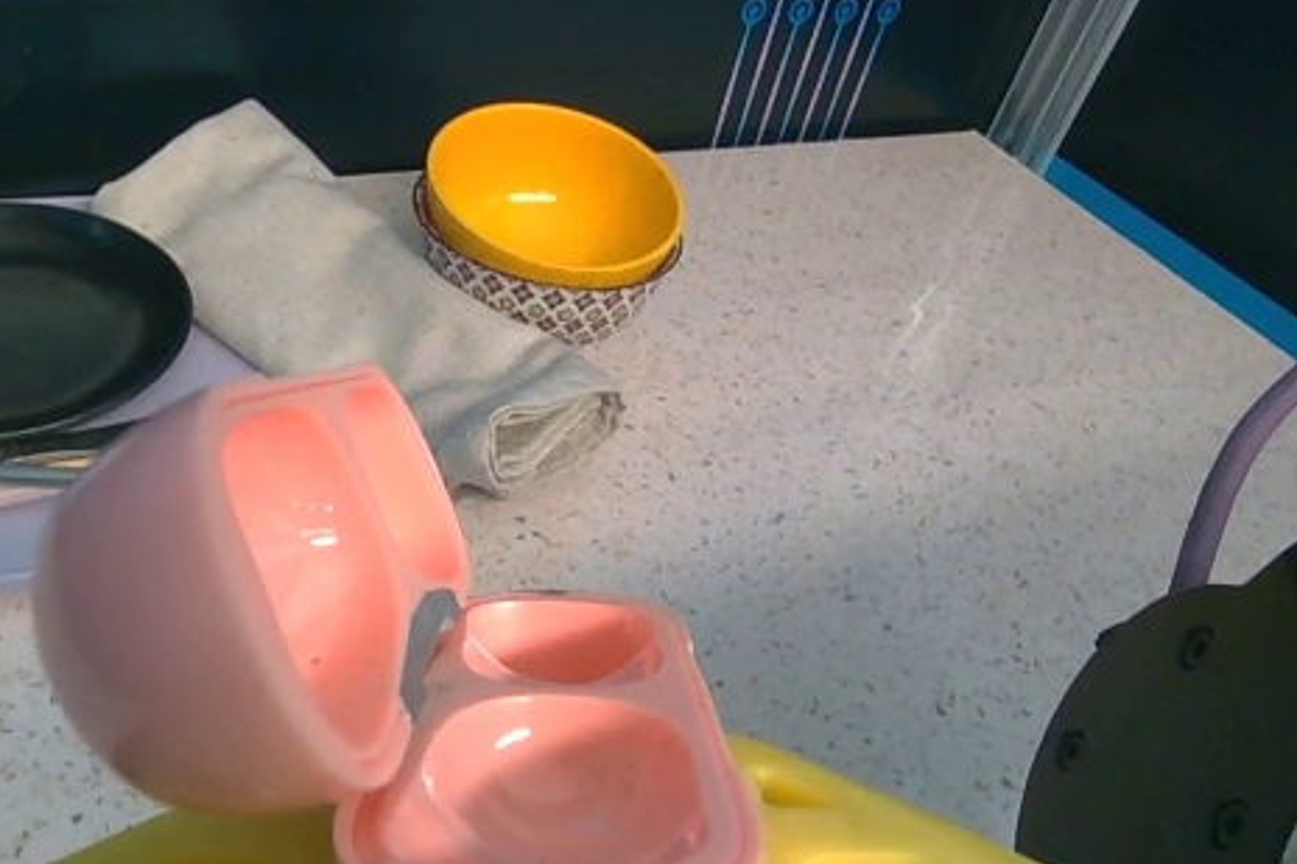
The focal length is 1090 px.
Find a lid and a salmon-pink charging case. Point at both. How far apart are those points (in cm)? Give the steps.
Lid: pixel (194, 672), depth ≈ 5.4 cm
Salmon-pink charging case: pixel (549, 837), depth ≈ 6.3 cm
Offset across the image ≈ 2.1 cm
Depth offset = 6.3 − 5.4 = 0.9 cm
Straight-line distance = √(offset across the image² + depth offset²) = √(2.1² + 0.9²) = 2.3 cm
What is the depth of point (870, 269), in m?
0.612
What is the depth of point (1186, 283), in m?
0.673
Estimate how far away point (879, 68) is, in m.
0.726
